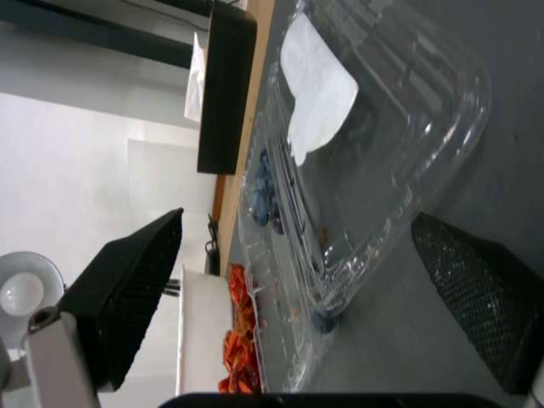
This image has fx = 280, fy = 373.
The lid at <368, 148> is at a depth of 6.1 inches.
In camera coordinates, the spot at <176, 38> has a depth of 32.7 inches.
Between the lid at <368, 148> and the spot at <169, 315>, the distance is 39.9 inches.
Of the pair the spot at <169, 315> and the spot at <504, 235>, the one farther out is the spot at <169, 315>.
